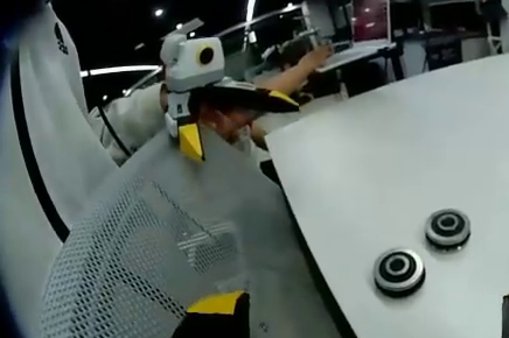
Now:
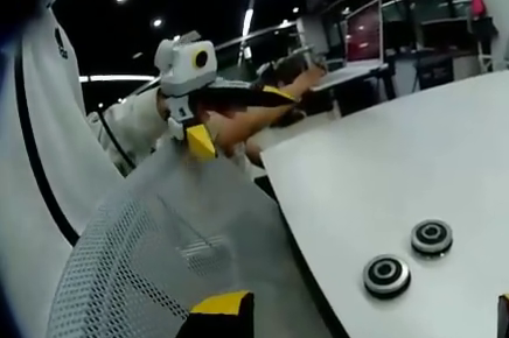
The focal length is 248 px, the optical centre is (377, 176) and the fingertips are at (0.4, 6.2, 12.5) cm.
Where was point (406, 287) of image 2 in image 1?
[420, 285]
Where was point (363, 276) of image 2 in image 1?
[374, 272]
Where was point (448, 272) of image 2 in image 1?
[466, 267]
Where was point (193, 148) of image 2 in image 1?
[183, 148]
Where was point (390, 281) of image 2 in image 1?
[403, 278]
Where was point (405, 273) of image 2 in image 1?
[419, 269]
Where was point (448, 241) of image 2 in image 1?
[466, 233]
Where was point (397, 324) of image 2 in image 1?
[410, 325]
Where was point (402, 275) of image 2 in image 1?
[416, 272]
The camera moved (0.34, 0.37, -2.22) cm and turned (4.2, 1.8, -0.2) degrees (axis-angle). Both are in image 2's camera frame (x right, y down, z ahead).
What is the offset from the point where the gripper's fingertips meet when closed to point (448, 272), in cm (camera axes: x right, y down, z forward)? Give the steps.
Same point in image 1: (466, 267)
Lens distortion: large, but it mostly cancels out here
Corrected for the turn = (466, 267) rotated by (-4.2, -1.8, 0.2) degrees = (459, 287)
Disparity in y = 287 − 272 = 15 px
Pixels from centre = 287 − 176 = 111 px
Depth = (focal length × move down − pixels from centre × move ahead) / disparity = (248 × 0.37 − 111 × (-2.22)) / 15 = (91.76 − (-246.42)) / 15 = 338.18 / 15 = 22.5 cm
Right of the camera ≈ 7.1 cm
Down from the camera ≈ 9.5 cm
Offset = (right, down, depth) − fingertips = (7.1, 9.5, 22.5) − (0.4, 6.2, 12.5) = (6.7, 3.3, 10.0) cm
Between the fingers? no
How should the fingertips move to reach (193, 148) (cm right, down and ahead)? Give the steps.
Same point in image 1: (183, 148)
Lens distortion: too large to triangulate
Depth ≈ 20.6 cm
Right of the camera ≈ -19.2 cm
Down from the camera ≈ -3.0 cm
Offset = (right, down, depth) − fingertips = (-19.2, -3.0, 20.6) − (0.4, 6.2, 12.5) = (-19.6, -9.2, 8.1) cm
Between the fingers? no
